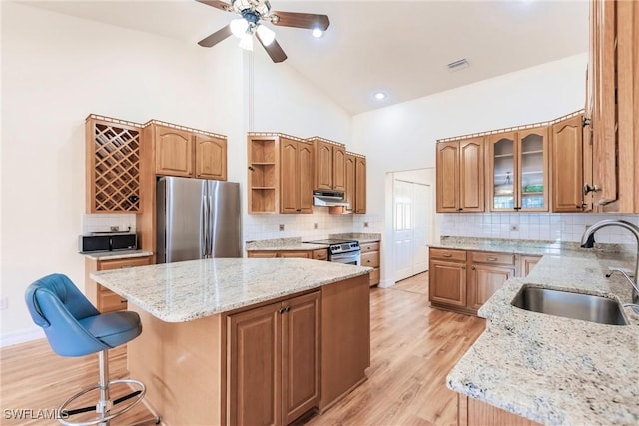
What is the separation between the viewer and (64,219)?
3402 millimetres

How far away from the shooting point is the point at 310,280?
190 cm

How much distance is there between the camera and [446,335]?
3.26 metres

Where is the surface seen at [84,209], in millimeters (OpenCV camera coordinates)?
(-2792, -47, 3521)

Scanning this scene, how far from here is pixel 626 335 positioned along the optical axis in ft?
3.23

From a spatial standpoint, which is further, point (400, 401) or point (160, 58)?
point (160, 58)

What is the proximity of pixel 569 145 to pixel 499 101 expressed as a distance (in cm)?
126

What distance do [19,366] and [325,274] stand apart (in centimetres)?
291

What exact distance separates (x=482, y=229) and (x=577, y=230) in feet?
3.41

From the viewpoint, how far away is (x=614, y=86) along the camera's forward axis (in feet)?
2.49

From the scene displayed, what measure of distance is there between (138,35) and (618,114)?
4.98 meters

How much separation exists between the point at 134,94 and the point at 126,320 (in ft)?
11.0

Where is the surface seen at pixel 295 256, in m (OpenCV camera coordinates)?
(-0.34, 0.61, 4.14)

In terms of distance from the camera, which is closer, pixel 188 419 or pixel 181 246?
pixel 188 419

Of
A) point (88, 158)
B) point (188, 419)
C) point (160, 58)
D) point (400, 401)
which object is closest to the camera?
point (188, 419)

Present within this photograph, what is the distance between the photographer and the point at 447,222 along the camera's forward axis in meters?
4.62

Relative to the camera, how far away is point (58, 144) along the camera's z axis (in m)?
3.37

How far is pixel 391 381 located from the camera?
2352mm

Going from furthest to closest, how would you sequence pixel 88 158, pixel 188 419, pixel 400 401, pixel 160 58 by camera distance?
pixel 160 58 > pixel 88 158 > pixel 400 401 > pixel 188 419

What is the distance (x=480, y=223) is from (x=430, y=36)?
2611mm

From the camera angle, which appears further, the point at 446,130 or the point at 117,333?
the point at 446,130

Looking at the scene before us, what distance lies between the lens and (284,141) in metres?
4.24

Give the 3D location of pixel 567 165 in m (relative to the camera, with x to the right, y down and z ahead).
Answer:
(2.76, -0.53, 3.30)
